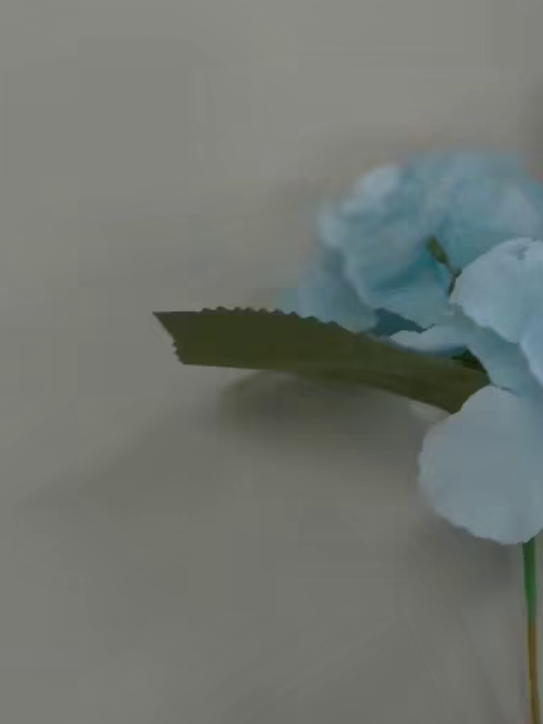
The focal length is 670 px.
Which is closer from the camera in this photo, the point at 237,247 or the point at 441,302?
the point at 441,302

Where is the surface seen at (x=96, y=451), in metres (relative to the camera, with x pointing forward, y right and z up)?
(0.222, -0.058, -0.030)

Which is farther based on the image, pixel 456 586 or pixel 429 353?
pixel 456 586

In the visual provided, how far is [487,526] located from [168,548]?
0.342ft

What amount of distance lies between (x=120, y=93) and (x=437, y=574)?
0.710 feet

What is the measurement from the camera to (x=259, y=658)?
217 millimetres

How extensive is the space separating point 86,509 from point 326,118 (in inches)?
7.22

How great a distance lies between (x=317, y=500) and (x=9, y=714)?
119mm

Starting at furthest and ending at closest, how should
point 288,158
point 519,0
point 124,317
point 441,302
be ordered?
point 519,0, point 288,158, point 124,317, point 441,302

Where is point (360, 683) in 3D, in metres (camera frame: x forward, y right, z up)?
(0.223, 0.030, -0.110)

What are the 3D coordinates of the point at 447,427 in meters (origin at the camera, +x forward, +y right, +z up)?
(0.171, 0.045, -0.017)

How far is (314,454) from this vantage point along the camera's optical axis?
24.2 cm

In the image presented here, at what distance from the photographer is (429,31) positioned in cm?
31.3

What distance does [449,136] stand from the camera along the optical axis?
29.9 centimetres

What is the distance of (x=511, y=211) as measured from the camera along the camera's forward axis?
19.4cm

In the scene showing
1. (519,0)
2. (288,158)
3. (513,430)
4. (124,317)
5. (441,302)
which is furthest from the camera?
(519,0)

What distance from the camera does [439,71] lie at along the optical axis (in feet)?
1.01

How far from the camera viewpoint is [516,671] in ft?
0.79

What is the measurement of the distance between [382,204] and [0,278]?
129 mm

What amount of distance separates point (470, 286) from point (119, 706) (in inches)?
6.38

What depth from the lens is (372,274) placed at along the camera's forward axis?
0.687 feet

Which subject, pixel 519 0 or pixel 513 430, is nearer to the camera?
pixel 513 430

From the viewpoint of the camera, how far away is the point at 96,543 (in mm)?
214
